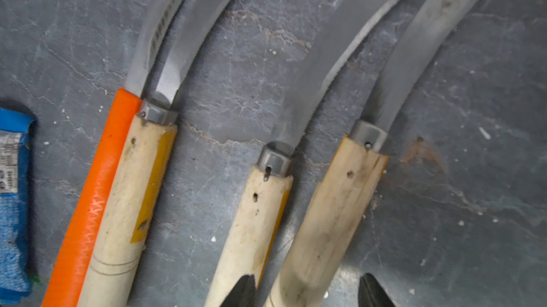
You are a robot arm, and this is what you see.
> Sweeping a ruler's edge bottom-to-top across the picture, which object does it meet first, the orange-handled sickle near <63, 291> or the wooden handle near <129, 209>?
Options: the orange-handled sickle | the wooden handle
the orange-handled sickle
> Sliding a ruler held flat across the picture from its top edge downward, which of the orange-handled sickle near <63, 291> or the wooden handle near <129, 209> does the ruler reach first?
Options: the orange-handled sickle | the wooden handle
the wooden handle
